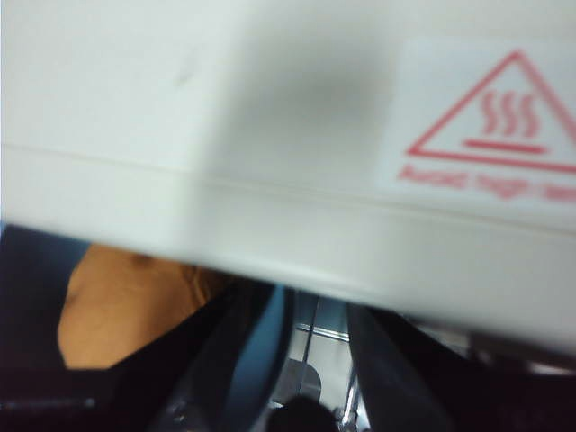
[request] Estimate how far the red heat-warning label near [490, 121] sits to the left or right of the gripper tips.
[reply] 2.6 centimetres right
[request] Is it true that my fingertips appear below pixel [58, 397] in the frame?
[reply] no
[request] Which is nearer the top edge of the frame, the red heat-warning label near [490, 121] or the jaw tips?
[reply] the red heat-warning label near [490, 121]
